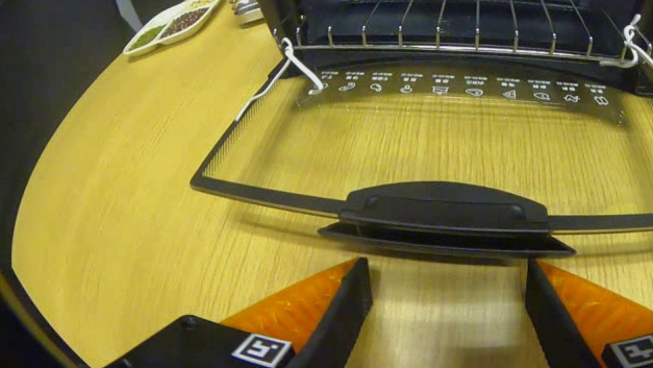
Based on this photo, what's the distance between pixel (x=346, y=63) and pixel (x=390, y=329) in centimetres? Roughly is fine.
18 cm
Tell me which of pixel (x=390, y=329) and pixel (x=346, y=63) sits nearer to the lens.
Pixel (x=390, y=329)
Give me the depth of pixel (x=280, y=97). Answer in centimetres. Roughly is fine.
21 cm
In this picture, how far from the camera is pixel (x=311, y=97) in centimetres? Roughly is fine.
20 cm
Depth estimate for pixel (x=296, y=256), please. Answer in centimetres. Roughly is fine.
16 cm
